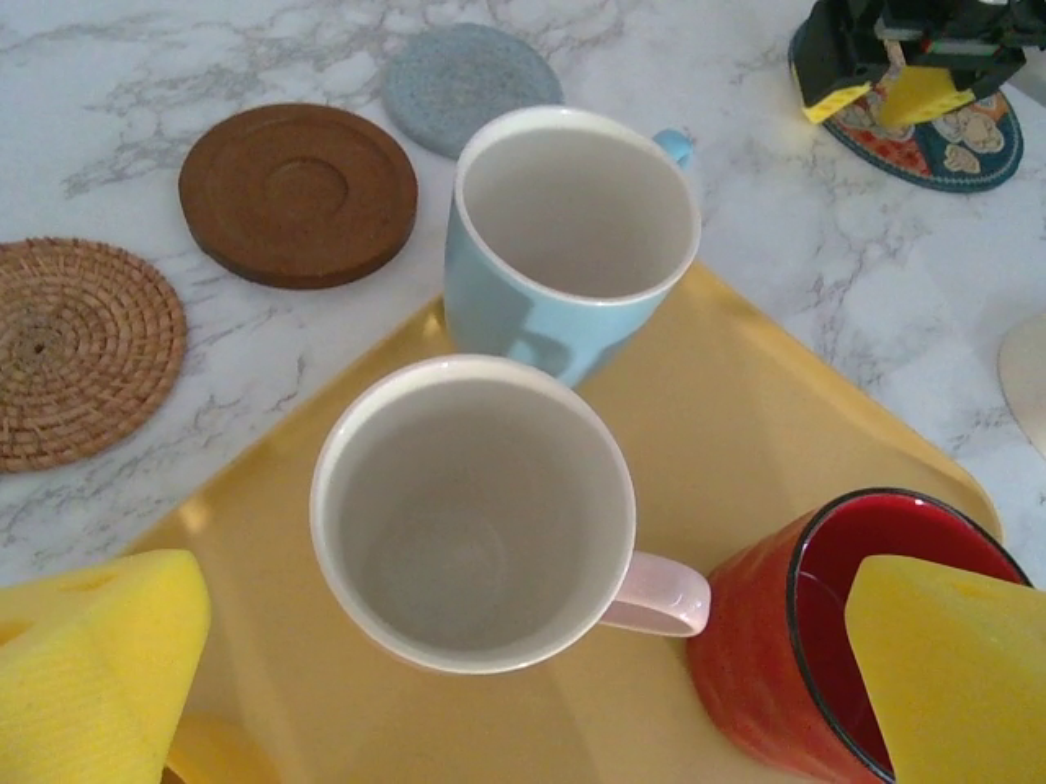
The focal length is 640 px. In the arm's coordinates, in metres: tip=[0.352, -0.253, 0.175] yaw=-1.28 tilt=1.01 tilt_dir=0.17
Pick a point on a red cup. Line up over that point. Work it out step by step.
Red cup: at (785, 655)
Spot straight below the gripper: (474, 636)
Offset right in the image ≈ 0.091 m
Offset up in the image ≈ 0.000 m
Image right, in the arm's axes = (cos(yaw), sin(yaw)) = (cos(-1.28), sin(-1.28)) = (0.287, -0.958)
Image up, in the arm's axes = (-sin(yaw), cos(yaw)) = (0.958, 0.287)
Move = offset right * image right + offset up * image up = 0.091 * (0.287, -0.958) + 0.000 * (0.958, 0.287) = (0.026, -0.087) m
Target = tip + move = (0.352, -0.253) + (0.026, -0.087) = (0.378, -0.340) m
Length of the move = sqrt(0.026^2 + (-0.087)^2) = 0.091 m
Lined up before moving (within 0.02 m)? 0.091 >= 0.02, so no
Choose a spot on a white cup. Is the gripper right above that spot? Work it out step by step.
White cup: at (476, 515)
Spot straight below the gripper: (474, 636)
Offset right in the image ≈ 0.009 m
Offset up in the image ≈ 0.055 m
Image right, in the arm's axes = (cos(yaw), sin(yaw)) = (cos(-1.28), sin(-1.28)) = (0.287, -0.958)
Image up, in the arm's axes = (-sin(yaw), cos(yaw)) = (0.958, 0.287)
Move = offset right * image right + offset up * image up = 0.009 * (0.287, -0.958) + 0.055 * (0.958, 0.287) = (0.055, 0.007) m
Target = tip + move = (0.352, -0.253) + (0.055, 0.007) = (0.407, -0.246) m
Length of the move = sqrt(0.055^2 + 0.007^2) = 0.055 m
Lined up (within 0.02 m)? 0.055 >= 0.02, so no
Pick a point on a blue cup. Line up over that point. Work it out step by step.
Blue cup: at (572, 214)
Spot straight below the gripper: (474, 636)
Offset right in the image ≈ 0.034 m
Offset up in the image ≈ 0.164 m
Image right, in the arm's axes = (cos(yaw), sin(yaw)) = (cos(-1.28), sin(-1.28)) = (0.287, -0.958)
Image up, in the arm's axes = (-sin(yaw), cos(yaw)) = (0.958, 0.287)
Move = offset right * image right + offset up * image up = 0.034 * (0.287, -0.958) + 0.164 * (0.958, 0.287) = (0.167, 0.014) m
Target = tip + move = (0.352, -0.253) + (0.167, 0.014) = (0.519, -0.239) m
Length of the move = sqrt(0.167^2 + 0.014^2) = 0.168 m
Lined up before moving (within 0.02 m)? 0.168 >= 0.02, so no
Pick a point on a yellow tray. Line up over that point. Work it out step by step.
Yellow tray: at (785, 425)
Spot straight below the gripper: (474, 636)
Offset right in the image ≈ 0.157 m
Offset up in the image ≈ 0.112 m
Image right, in the arm's axes = (cos(yaw), sin(yaw)) = (cos(-1.28), sin(-1.28)) = (0.287, -0.958)
Image up, in the arm's axes = (-sin(yaw), cos(yaw)) = (0.958, 0.287)
Move = offset right * image right + offset up * image up = 0.157 * (0.287, -0.958) + 0.112 * (0.958, 0.287) = (0.152, -0.118) m
Target = tip + move = (0.352, -0.253) + (0.152, -0.118) = (0.504, -0.371) m
Length of the move = sqrt(0.152^2 + (-0.118)^2) = 0.192 m
Lined up before moving (within 0.02 m)? 0.192 >= 0.02, so no
